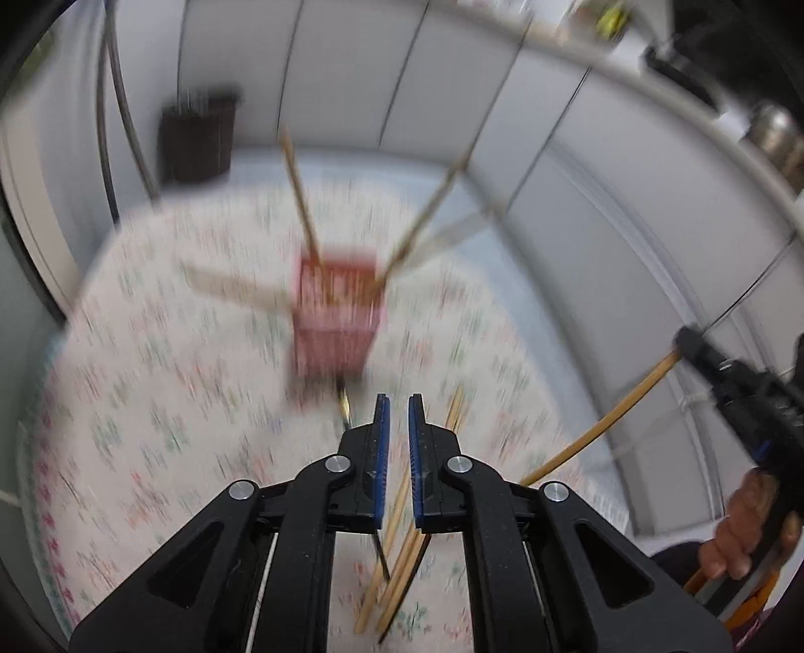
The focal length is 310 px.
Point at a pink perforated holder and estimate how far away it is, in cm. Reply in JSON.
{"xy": [336, 323], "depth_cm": 23.0}
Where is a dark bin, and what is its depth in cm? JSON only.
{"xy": [196, 128], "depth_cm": 59.5}
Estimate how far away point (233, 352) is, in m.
0.286
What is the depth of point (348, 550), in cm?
21.3
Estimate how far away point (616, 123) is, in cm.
53.9
